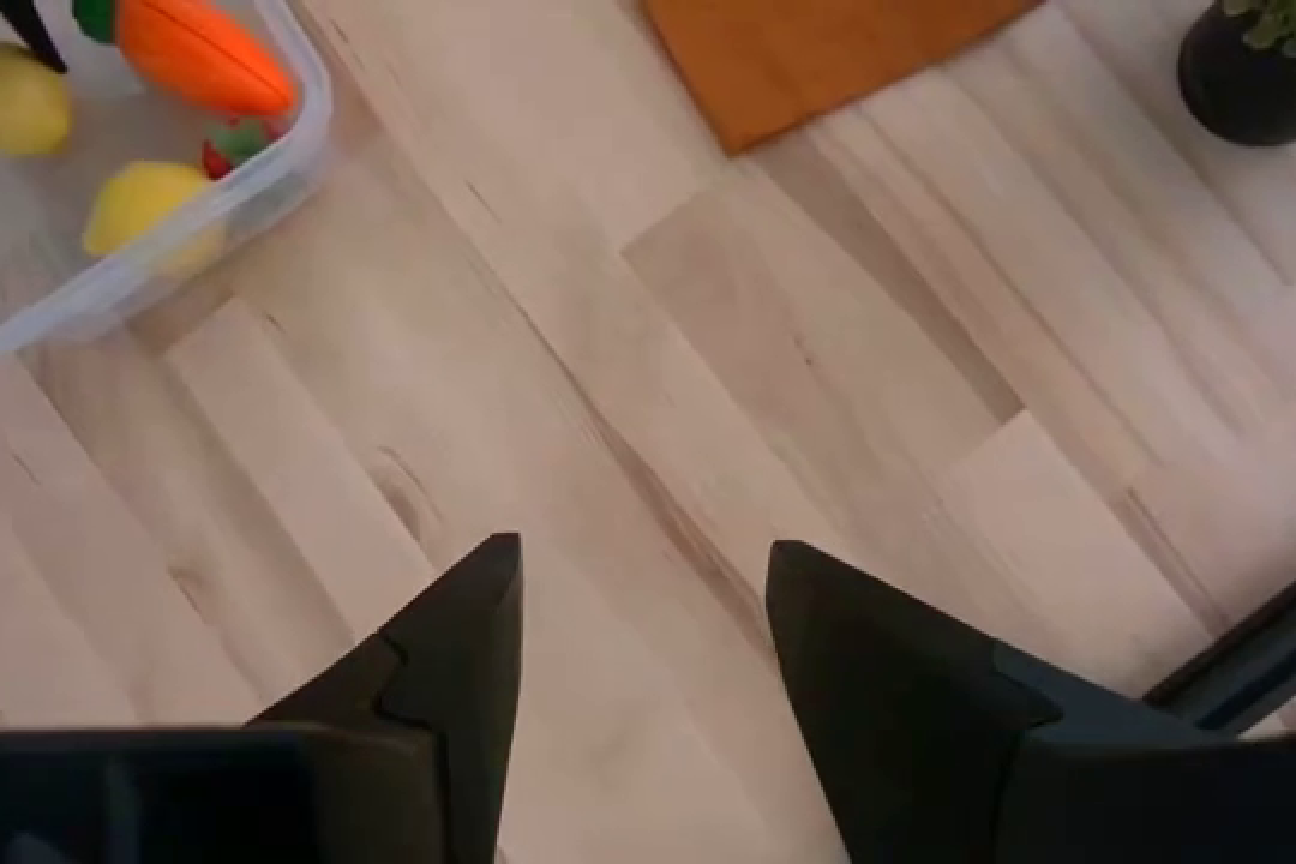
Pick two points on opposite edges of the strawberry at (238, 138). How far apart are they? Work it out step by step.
Actual size ≈ 3.0 cm
Edge pixels: (202, 163), (265, 120)
Apparent size = √((265 - 202)² + (163 - 120)²) = 76 px
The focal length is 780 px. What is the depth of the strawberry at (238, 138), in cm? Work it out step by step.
Depth = focal length · actual size / apparent size = 780 · 3.0 / 76 = 30.8 cm
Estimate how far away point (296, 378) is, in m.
0.33
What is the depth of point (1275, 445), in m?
0.31
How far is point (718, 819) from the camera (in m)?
0.31
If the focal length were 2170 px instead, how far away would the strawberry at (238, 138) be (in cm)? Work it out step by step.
Depth = focal length · actual size / apparent size = 2170 · 3.0 / 76 = 85.7 cm
